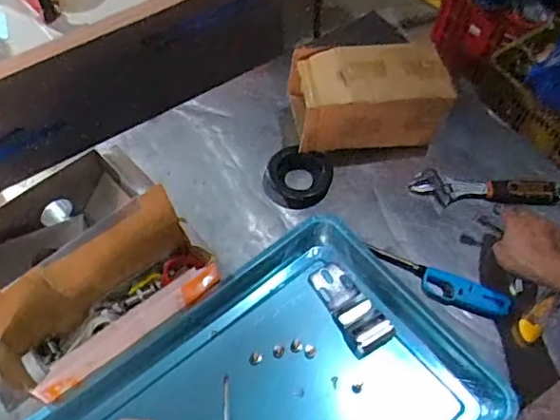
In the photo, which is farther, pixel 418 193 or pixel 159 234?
pixel 418 193

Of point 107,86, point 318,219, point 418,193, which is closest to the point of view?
point 318,219

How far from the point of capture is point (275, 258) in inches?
33.59

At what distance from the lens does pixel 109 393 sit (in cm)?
73.6

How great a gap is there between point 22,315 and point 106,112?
0.525 m

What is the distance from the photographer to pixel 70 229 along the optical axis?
876 millimetres

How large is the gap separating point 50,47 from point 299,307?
0.633 metres

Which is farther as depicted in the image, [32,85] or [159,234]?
[32,85]

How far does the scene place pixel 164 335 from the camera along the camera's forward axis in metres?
0.773

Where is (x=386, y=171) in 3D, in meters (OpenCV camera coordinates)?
(0.186, -0.067, 0.990)

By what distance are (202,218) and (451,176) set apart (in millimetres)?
436

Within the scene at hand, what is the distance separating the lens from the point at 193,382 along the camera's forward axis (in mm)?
767

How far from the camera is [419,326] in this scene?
83.2 centimetres

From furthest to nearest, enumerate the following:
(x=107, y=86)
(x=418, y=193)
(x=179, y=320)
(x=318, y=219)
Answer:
(x=107, y=86), (x=418, y=193), (x=318, y=219), (x=179, y=320)

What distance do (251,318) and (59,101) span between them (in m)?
0.570

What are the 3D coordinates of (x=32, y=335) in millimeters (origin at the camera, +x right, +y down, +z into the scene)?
(-333, 170, 733)

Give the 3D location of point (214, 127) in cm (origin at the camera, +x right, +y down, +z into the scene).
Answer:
(-12.2, -15.3, 103.8)

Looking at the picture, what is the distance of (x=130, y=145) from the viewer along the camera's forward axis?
983 mm

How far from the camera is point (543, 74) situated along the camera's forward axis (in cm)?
165.1

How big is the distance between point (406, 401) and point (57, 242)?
566 millimetres

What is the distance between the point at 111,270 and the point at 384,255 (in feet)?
1.370

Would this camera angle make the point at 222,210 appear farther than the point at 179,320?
Yes

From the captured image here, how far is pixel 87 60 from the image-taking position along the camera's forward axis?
1.028 metres
